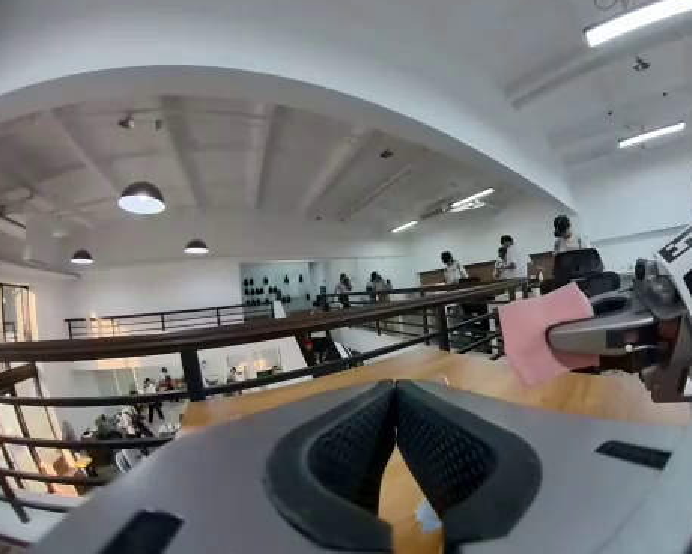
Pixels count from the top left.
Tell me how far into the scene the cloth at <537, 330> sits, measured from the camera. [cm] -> 17.2 cm
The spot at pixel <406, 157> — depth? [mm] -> 3809 mm
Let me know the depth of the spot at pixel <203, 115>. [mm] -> 2605 mm
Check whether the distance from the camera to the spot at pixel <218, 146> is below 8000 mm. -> Yep
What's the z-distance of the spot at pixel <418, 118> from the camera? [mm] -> 1231 mm
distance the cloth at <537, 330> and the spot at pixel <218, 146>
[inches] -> 178.6 in
